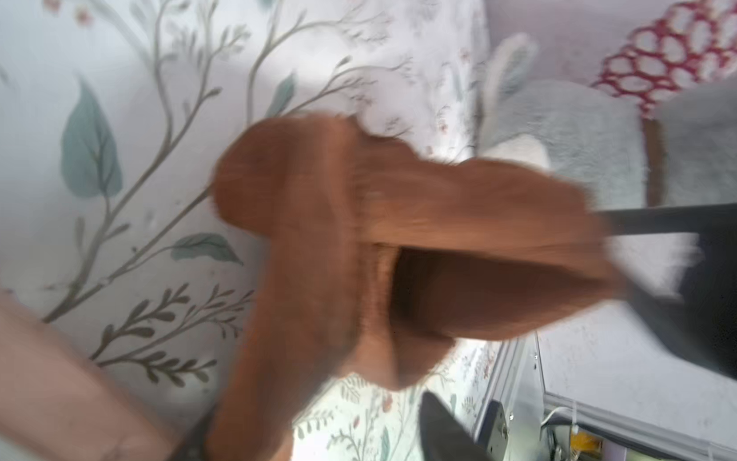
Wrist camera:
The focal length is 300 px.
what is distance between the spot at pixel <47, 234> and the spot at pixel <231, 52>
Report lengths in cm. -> Around 8.7 centimetres.
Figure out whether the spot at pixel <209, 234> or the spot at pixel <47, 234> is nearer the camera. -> The spot at pixel <47, 234>.
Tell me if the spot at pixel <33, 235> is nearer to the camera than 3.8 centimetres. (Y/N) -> N.
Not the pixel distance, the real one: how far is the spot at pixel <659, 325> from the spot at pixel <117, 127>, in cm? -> Around 20.9 centimetres.
